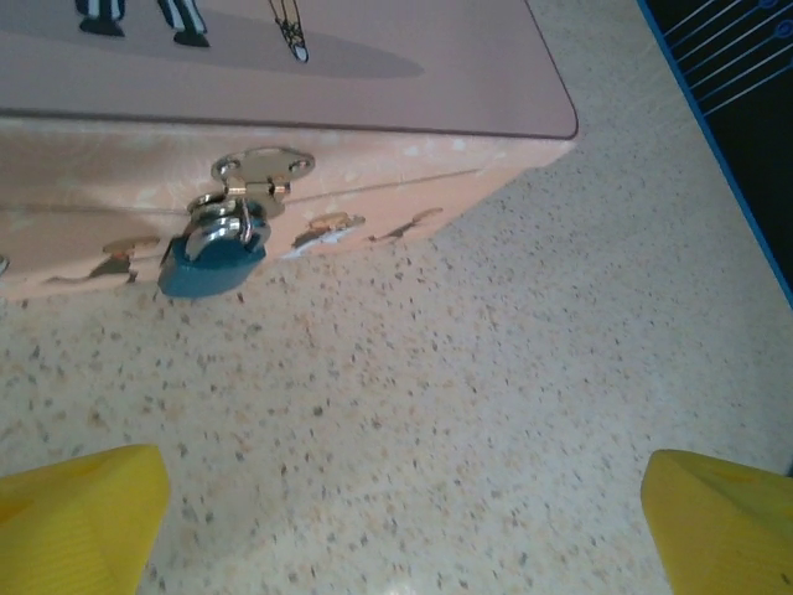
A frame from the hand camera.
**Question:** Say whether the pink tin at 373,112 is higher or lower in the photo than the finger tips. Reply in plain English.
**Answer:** The pink tin at 373,112 is higher in the photo.

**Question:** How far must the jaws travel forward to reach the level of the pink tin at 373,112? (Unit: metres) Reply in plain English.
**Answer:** Along where the gripper points, the separation between its tips and the pink tin at 373,112 is 0.051 m.

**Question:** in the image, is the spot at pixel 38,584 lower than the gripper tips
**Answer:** Yes.

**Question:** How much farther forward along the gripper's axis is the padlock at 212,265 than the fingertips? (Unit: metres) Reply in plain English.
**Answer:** The padlock at 212,265 lies ahead of the gripper tips, along the gripper axis, by 0.050 m.

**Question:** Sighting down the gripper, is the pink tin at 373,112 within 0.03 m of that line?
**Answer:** no

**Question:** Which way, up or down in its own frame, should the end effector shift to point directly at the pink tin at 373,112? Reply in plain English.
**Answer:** For pointing at the pink tin at 373,112, the required vertical shift in the end effector's frame is up.

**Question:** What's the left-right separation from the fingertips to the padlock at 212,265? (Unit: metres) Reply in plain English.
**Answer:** The TCP must translate sideways to align with the padlock at 212,265, by 0.052 m to the left.

